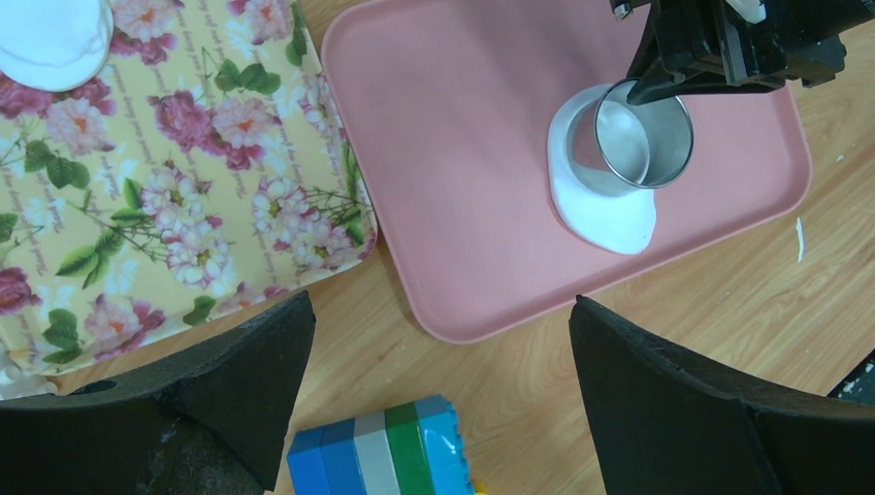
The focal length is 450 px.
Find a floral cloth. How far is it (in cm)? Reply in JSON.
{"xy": [187, 203], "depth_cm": 26.6}
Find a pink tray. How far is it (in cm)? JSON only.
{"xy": [454, 72], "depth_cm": 29.0}
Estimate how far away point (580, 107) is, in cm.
30.1
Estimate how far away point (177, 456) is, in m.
0.073
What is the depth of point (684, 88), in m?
0.231
